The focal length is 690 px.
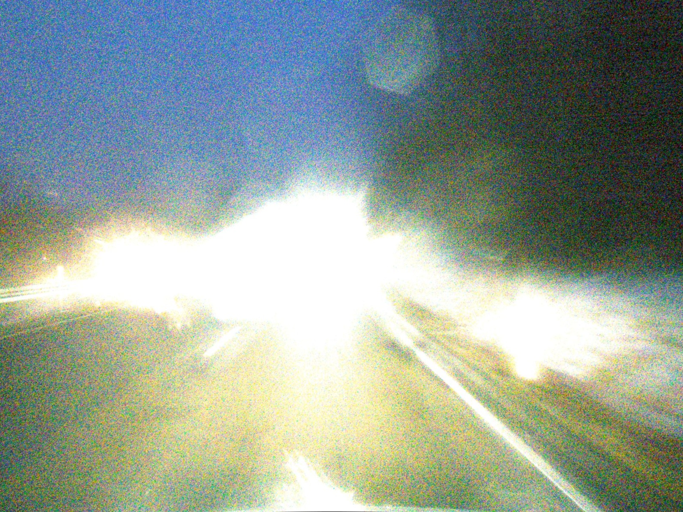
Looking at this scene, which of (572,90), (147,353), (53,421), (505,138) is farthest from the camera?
(505,138)

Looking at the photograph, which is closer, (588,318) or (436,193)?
(588,318)

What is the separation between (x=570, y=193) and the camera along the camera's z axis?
17642 millimetres

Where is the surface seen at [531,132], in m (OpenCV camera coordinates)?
(6.21, -3.85, 22.63)

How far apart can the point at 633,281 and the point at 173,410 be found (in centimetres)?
827

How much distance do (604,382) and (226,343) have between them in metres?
6.24

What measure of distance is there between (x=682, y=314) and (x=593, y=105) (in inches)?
308

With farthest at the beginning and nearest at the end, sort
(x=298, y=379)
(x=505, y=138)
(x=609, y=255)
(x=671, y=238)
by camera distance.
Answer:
(x=505, y=138), (x=609, y=255), (x=671, y=238), (x=298, y=379)

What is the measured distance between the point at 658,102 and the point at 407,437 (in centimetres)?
1080

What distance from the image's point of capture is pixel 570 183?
58.4 ft

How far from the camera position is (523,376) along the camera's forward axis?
8947 mm

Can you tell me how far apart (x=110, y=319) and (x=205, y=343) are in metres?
4.88

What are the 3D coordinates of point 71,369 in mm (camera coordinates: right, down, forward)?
(-3481, 1393, 8817)

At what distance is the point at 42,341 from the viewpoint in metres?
11.5

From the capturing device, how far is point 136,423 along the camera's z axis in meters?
6.11

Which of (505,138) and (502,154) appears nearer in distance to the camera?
(505,138)

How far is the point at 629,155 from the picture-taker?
1439 centimetres

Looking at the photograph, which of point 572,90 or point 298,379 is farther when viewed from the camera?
point 572,90

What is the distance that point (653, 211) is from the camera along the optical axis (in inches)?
500

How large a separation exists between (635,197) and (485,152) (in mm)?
13164

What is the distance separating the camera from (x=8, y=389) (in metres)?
7.58

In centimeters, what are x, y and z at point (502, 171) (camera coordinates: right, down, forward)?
(577, -289, 2478)

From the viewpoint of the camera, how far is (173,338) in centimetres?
1219
